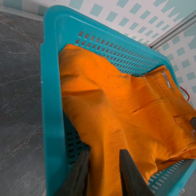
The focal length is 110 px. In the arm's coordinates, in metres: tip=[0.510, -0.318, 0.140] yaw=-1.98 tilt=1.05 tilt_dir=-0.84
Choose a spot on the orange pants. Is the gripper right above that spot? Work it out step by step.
Orange pants: at (122, 102)
Where the gripper would land: (98, 156)
Offset right in the picture ≈ 0.122 m
Offset up in the picture ≈ 0.104 m
Picture right, in the arm's axes = (cos(yaw), sin(yaw)) = (cos(-1.98), sin(-1.98)) = (-0.398, -0.917)
Picture up, in the arm's axes = (-sin(yaw), cos(yaw)) = (0.917, -0.398)
Move = offset right × picture right + offset up × picture up = 0.122 × (-0.398, -0.917) + 0.104 × (0.917, -0.398) = (0.047, -0.153) m
Goal = tip + move = (0.510, -0.318) + (0.047, -0.153) = (0.557, -0.471) m
Distance to move = √(0.047² + (-0.153)²) = 0.160 m
Lined up (within 0.02 m)? 0.160 ≥ 0.02, so no
